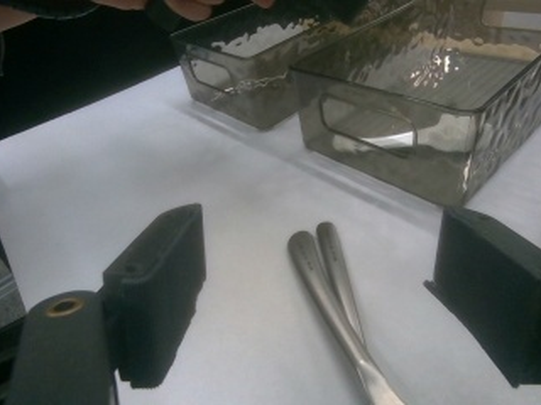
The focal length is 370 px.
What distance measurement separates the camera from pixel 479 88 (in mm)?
356

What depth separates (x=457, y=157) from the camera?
0.712 feet

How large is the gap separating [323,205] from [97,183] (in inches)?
8.77

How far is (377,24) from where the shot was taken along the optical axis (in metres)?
0.339

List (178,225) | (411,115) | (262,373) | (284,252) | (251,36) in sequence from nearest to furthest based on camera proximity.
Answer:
(178,225) < (262,373) < (411,115) < (284,252) < (251,36)

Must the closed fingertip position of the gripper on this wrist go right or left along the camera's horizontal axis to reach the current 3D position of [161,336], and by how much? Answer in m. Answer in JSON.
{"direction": "left", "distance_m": 0.035}

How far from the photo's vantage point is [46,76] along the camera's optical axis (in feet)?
2.155

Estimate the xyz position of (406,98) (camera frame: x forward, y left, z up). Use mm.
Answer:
(218, -82, 63)

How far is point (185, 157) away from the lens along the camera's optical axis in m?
0.363

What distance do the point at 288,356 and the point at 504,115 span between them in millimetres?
196

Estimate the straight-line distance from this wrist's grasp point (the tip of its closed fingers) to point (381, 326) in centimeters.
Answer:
11.2

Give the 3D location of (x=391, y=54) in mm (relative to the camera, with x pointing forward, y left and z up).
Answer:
(369, -124, 151)

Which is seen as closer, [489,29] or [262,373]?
[262,373]

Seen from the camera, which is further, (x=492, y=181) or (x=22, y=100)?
(x=22, y=100)

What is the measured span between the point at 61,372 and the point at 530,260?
82 millimetres

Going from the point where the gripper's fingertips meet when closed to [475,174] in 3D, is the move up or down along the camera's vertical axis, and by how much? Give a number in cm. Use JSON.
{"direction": "up", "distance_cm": 2.5}

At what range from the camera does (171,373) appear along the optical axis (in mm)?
197

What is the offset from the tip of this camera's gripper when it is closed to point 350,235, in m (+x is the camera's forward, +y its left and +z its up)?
(0.135, -0.041, -0.016)

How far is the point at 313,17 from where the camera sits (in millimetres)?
534

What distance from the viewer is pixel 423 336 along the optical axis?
18.6 centimetres

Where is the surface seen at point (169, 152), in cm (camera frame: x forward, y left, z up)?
(37.6, 10.1, 5.0)

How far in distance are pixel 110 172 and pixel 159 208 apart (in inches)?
3.70

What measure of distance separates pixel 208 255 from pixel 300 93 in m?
0.147

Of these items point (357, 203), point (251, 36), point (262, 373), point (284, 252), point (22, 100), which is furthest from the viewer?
point (22, 100)

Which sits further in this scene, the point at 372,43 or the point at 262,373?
the point at 372,43

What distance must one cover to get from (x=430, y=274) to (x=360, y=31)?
0.751 feet

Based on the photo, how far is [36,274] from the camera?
0.277 m
